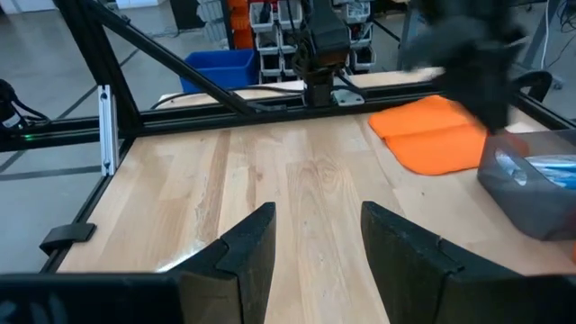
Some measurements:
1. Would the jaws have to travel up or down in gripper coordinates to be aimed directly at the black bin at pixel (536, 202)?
down
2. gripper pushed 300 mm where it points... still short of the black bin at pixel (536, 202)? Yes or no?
no
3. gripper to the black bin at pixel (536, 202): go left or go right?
right
